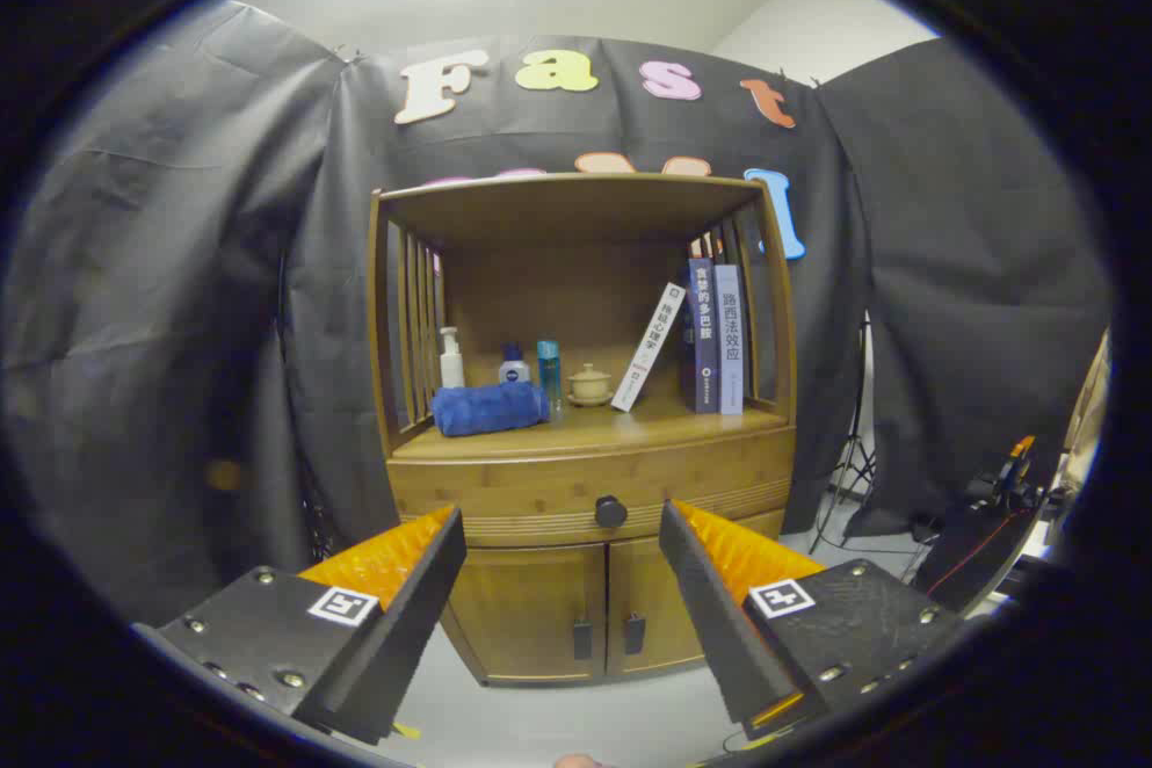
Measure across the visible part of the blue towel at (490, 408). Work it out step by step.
Physical size ≈ 17.4 cm
Opposite edges: (433, 413), (548, 404)
Size in the image = √((548 - 433)² + (413 - 404)²) = 115 px
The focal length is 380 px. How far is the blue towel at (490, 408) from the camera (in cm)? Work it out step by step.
Distance = focal length · physical size / size in the image = 380 · 17.4 / 115 = 57.5 cm
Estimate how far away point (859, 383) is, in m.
0.964
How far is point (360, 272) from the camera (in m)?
0.770
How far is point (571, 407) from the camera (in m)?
0.701
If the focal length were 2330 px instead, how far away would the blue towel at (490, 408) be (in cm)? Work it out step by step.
Distance = focal length · physical size / size in the image = 2330 · 17.4 / 115 = 352.5 cm
